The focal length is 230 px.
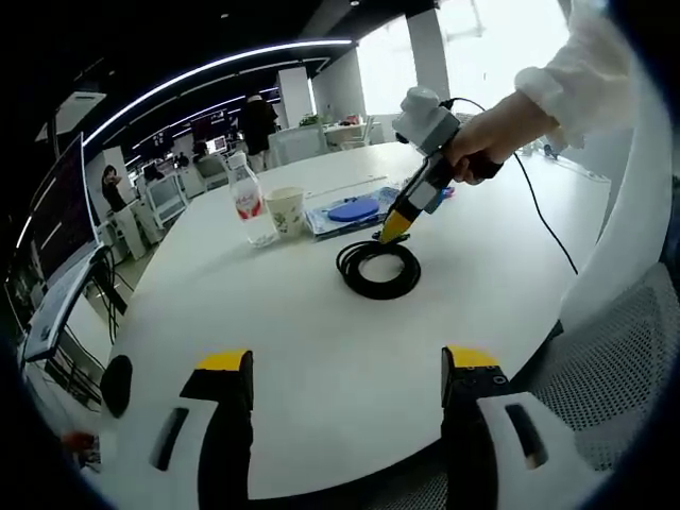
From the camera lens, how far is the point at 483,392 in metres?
0.06

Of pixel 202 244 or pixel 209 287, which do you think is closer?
pixel 209 287

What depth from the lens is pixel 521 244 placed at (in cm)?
29.3

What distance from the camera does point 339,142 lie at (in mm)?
3550

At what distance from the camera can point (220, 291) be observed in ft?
1.02

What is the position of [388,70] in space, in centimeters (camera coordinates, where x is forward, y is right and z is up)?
(296.6, 74.1, 323.9)

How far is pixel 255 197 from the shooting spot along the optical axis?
353mm

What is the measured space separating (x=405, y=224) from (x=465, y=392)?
0.23 metres

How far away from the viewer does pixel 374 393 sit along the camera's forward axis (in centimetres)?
16.7

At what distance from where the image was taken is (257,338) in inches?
9.17

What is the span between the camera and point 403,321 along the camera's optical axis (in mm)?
228

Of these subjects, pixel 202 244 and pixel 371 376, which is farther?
pixel 202 244

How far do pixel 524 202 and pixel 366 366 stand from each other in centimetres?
52.9

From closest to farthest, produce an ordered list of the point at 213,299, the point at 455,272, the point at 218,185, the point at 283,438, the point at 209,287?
the point at 283,438 → the point at 455,272 → the point at 213,299 → the point at 209,287 → the point at 218,185

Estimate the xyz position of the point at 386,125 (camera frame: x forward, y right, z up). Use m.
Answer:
(3.576, 0.719, 2.307)

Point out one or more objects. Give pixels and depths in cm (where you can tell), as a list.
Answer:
- cable [378,269]
- white table [319,351]: 21.2 cm

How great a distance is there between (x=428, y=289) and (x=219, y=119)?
3.72 meters

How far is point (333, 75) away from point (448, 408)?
6.34 metres
